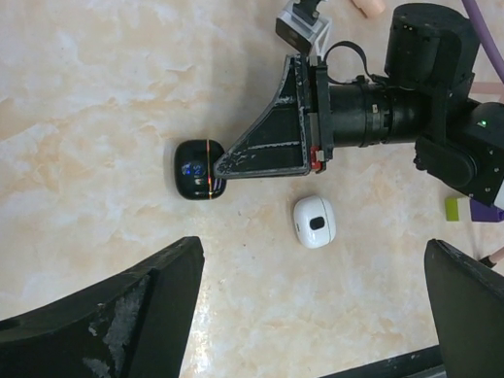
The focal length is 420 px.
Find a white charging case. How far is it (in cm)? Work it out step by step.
Position in the image: (316, 225)
Edges: (308, 197), (321, 246)
Size in the image = √((321 - 308)² + (246 - 197)²) = 51 px
Actual size ≈ 5.3 cm
Distance = focal length × actual size / size in the image = 420 × 5.3 / 51 = 43.6 cm
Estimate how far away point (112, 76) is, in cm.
34.8
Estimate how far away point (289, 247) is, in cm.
44.3
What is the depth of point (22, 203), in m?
0.307
